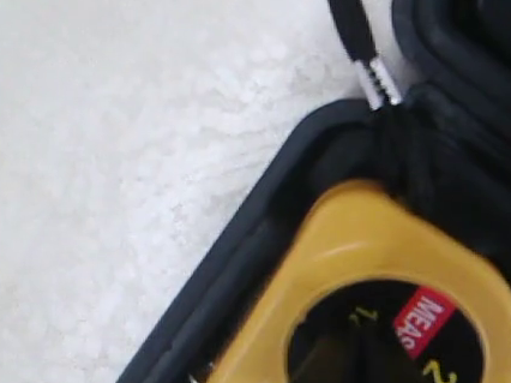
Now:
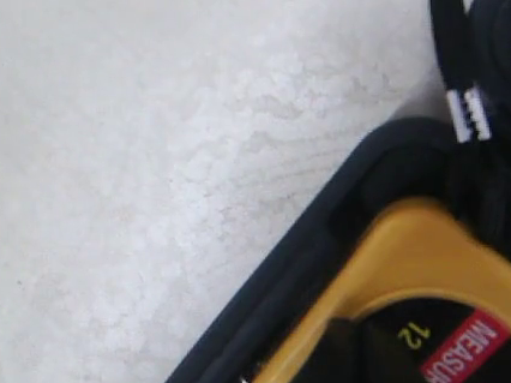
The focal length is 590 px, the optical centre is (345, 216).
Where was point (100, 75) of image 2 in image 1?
[46, 78]
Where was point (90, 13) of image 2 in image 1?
[34, 18]
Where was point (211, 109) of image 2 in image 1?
[158, 107]
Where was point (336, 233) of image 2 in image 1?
[279, 216]
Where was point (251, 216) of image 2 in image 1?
[203, 212]
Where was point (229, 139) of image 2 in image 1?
[177, 136]
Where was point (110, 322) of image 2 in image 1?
[67, 329]
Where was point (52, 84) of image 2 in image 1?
out of view
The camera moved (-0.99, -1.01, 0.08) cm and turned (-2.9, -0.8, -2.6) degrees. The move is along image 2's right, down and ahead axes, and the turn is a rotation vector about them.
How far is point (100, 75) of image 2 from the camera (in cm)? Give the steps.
Same point in image 1: (46, 78)
Lens distortion: small
Corrected for the turn = (46, 78) rotated by (2.9, 0.8, 2.6) degrees = (60, 34)
Parallax in y = 34 − 75 = -41 px
Pixels from centre = 34 − 216 = -182 px
Depth = (focal length × move down − pixels from centre × move ahead) ÷ parallax = (590 × (-1.01) − (-182) × 0.08) ÷ (-41) = (-595.9 − (-14.56)) ÷ (-41) = -581.34 ÷ (-41) = 14.2 cm
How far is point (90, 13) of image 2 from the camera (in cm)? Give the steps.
Same point in image 1: (34, 18)
Lens distortion: small
Corrected for the turn = (34, 18) rotated by (2.9, 0.8, 2.6) degrees = (49, -28)
Parallax in x = 49 − 90 = -41 px
Pixels from centre = 49 − 345 = -296 px
Depth = (focal length × move right − pixels from centre × move ahead) ÷ parallax = (590 × (-0.99) − (-296) × 0.08) ÷ (-41) = (-584.1 − (-23.68)) ÷ (-41) = -560.42 ÷ (-41) = 13.7 cm
